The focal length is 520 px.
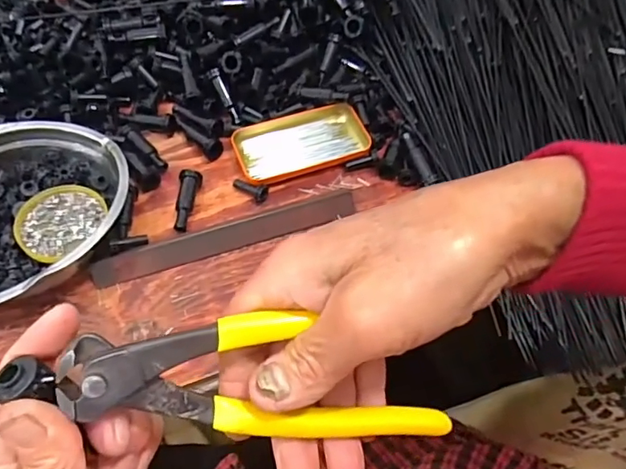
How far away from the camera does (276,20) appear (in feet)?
2.050

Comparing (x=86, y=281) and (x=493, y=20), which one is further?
(x=493, y=20)

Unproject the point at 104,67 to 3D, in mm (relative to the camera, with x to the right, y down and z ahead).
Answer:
(-239, -191, 583)

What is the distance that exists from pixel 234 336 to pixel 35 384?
74 millimetres

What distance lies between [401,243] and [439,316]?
0.027 m

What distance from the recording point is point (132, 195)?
21.03 inches

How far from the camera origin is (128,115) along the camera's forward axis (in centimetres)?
59.7

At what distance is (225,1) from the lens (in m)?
0.621

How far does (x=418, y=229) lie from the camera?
0.592 feet

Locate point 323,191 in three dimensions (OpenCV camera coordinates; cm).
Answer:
(1.0, -4.6, 56.5)

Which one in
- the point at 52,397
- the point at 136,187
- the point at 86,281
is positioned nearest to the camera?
the point at 52,397

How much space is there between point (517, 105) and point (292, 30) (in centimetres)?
27.2

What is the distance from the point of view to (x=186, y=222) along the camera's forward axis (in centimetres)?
52.6

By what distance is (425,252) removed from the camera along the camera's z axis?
17.5cm

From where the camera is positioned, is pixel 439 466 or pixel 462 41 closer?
pixel 439 466

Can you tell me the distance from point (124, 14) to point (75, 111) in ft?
0.493

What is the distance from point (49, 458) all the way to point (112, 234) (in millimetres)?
345

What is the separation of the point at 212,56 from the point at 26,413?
506 millimetres

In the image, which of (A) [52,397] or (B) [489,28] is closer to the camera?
(A) [52,397]

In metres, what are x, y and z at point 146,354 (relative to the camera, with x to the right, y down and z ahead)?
(-0.063, 0.045, 0.193)

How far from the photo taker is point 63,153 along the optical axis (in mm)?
533

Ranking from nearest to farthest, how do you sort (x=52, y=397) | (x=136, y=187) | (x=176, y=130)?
(x=52, y=397) < (x=136, y=187) < (x=176, y=130)

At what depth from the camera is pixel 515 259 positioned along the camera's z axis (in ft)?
0.637
